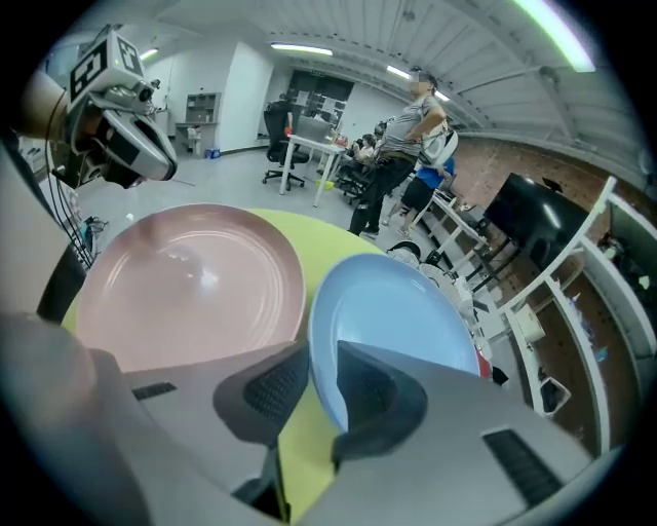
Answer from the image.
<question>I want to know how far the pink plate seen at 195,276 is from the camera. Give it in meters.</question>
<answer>about 0.148 m</answer>
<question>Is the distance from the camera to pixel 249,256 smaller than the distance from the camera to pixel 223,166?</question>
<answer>yes</answer>
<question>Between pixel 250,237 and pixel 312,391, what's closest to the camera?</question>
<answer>pixel 312,391</answer>
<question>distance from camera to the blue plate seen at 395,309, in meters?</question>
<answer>about 0.211 m</answer>
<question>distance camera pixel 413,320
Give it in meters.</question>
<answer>about 0.207 m</answer>
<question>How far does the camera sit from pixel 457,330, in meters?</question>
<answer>about 0.192 m</answer>
